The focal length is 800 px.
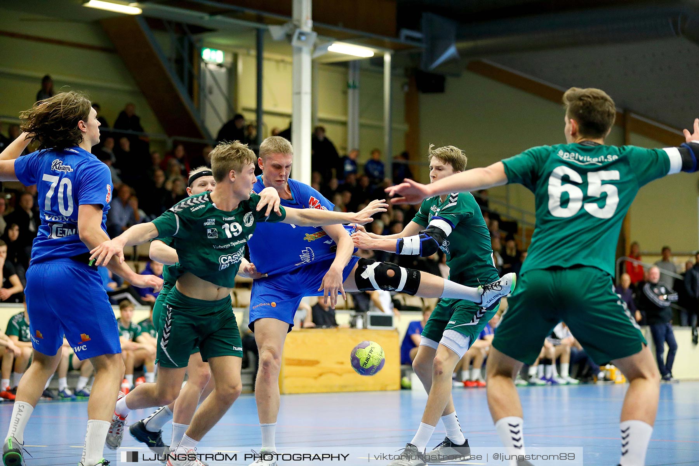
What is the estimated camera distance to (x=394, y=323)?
50.5ft

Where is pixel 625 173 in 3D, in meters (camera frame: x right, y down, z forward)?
(1.38, -0.30, 4.00)

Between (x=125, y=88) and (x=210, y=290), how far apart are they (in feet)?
57.1

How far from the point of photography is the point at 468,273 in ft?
20.1

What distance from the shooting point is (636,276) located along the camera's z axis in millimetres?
22859

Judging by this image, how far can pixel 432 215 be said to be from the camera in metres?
6.05

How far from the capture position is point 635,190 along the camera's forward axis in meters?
4.02

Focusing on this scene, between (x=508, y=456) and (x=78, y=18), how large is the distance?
18.6 meters

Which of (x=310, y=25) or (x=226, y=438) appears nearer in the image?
(x=226, y=438)

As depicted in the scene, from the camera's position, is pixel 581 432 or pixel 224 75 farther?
pixel 224 75

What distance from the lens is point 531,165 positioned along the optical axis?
13.1ft

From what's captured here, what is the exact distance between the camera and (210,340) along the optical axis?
5207 millimetres

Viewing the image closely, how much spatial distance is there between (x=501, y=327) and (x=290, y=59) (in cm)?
2102

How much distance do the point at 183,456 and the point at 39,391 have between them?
99 cm

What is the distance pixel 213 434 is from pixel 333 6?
14.2m

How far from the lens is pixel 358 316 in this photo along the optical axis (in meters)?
14.4

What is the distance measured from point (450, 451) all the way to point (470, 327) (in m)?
0.93

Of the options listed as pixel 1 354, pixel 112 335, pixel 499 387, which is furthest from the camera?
pixel 1 354

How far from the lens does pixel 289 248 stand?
593cm

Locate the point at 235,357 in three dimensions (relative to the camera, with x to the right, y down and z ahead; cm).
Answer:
(-75, 81, 523)

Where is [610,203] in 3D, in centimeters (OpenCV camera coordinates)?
(129, -14, 395)

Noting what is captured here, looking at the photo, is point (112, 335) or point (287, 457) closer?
point (112, 335)

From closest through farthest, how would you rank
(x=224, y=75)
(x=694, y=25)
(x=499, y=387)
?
(x=499, y=387) < (x=694, y=25) < (x=224, y=75)
